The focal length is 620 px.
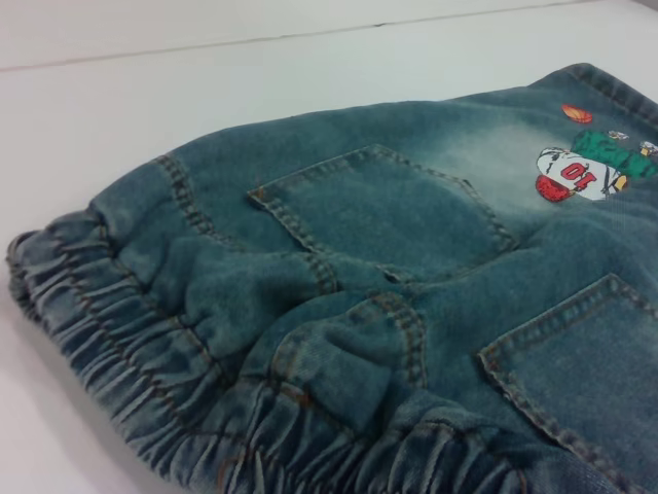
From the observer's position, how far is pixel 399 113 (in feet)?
1.50

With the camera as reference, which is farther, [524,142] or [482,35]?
[482,35]

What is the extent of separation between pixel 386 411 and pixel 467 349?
63 millimetres

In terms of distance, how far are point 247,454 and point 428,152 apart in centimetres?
27.0

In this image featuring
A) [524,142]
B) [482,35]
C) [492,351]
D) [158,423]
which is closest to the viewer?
[158,423]

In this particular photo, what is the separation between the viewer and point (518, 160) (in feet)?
1.52

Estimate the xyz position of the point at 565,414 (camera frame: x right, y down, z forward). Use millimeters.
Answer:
(112, 76, 292)

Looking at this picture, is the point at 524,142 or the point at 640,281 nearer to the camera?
the point at 640,281

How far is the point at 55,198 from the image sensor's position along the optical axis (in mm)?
342

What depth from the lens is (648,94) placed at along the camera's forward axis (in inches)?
24.51

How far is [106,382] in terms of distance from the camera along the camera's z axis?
262 millimetres

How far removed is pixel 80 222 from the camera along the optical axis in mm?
309

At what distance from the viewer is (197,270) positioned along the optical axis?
1.019ft

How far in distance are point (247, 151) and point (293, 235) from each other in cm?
7.0

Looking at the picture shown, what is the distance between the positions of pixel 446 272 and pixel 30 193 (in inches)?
9.06

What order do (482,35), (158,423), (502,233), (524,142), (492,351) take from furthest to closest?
(482,35), (524,142), (502,233), (492,351), (158,423)

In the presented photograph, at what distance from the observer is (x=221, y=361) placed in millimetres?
278

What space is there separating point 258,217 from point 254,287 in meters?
0.06

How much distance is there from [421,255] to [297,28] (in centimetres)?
30.2

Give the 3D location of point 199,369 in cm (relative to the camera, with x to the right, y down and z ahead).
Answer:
(-5.3, 5.2, 27.2)

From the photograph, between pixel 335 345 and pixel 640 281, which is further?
pixel 640 281

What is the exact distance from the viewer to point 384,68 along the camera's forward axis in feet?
1.80

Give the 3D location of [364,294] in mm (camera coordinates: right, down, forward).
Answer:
(21, 23, 311)
